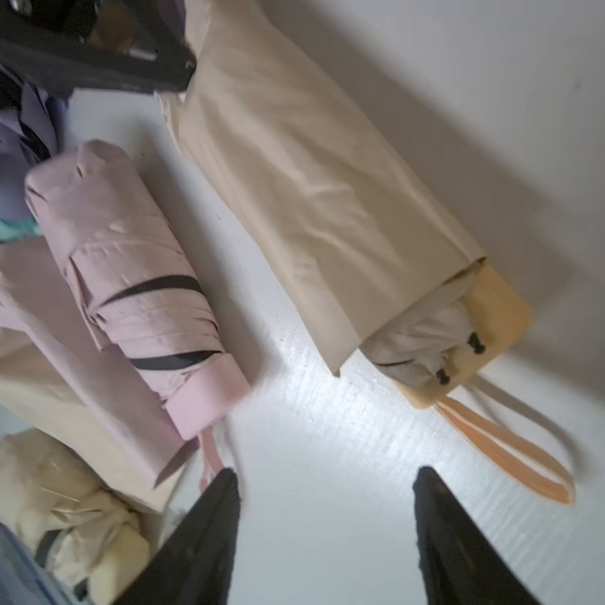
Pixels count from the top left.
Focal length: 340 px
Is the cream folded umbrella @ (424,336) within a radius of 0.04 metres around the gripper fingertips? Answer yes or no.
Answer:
No
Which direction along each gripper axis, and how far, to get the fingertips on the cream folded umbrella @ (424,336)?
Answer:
0.032 metres to the right / 0.028 metres up / 0.031 metres forward
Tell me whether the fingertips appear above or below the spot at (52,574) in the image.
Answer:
Above
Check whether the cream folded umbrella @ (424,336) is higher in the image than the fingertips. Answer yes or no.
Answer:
Yes
